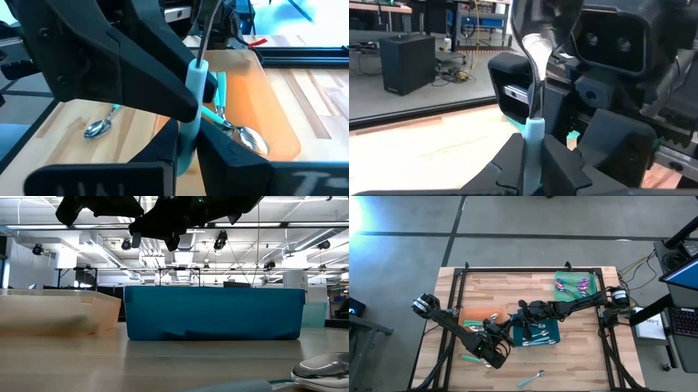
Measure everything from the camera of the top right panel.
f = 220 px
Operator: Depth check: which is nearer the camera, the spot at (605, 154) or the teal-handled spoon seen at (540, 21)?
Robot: Comparing the spot at (605, 154) with the teal-handled spoon seen at (540, 21), the nearer to the camera is the teal-handled spoon seen at (540, 21).
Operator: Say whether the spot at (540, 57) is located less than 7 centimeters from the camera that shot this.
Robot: no
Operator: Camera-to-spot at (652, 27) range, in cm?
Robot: From where the picture was taken, the spot at (652, 27) is about 10.8 centimeters away.
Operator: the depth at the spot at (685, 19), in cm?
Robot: The spot at (685, 19) appears at a camera distance of 11.4 centimeters.
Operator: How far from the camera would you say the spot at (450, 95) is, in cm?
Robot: The distance from the camera to the spot at (450, 95) is 251.4 centimeters.
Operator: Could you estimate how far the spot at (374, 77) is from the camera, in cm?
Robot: From the viewpoint of this photo, the spot at (374, 77) is 257.6 centimeters away.
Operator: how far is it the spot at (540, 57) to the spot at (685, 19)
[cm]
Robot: Between the spot at (540, 57) and the spot at (685, 19), the distance is 7.9 centimeters.
